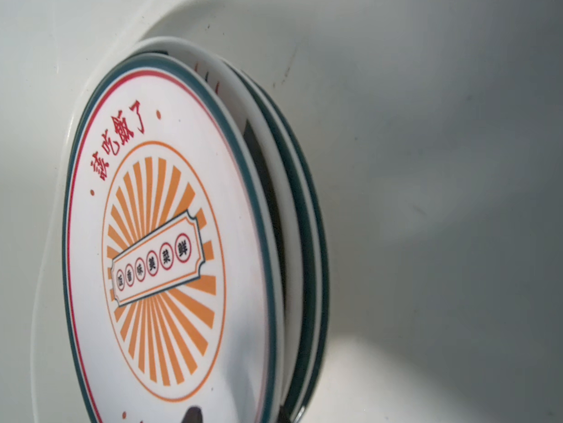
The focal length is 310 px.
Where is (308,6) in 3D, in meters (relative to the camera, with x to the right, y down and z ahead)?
(0.008, -0.066, 0.119)

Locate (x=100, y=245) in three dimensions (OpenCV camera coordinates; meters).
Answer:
(-0.102, 0.018, 0.158)

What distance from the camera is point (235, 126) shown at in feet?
0.311

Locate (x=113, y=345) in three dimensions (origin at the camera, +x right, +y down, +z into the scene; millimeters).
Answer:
(-92, 69, 150)

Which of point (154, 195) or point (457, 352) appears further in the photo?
point (154, 195)

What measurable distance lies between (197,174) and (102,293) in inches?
4.02

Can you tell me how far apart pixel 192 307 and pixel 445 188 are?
0.295 ft

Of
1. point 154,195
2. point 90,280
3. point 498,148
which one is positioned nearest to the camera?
point 498,148

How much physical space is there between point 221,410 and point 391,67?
0.373ft

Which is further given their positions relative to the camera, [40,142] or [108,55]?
[40,142]

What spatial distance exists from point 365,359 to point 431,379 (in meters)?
0.020

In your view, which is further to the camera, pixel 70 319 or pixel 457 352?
pixel 70 319

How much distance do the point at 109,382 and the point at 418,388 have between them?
0.492 feet

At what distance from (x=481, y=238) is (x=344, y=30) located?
72mm

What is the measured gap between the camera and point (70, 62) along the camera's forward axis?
16.7 centimetres

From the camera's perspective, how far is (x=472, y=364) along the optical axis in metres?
0.091

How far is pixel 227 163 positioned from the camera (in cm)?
9.6

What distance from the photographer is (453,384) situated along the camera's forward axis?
9.3 centimetres

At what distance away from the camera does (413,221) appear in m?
0.100

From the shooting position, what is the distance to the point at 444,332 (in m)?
0.095

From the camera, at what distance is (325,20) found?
11.5cm

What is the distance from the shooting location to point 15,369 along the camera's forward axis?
0.187 m

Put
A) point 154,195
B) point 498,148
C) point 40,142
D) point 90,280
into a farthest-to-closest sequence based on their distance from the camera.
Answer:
point 40,142
point 90,280
point 154,195
point 498,148
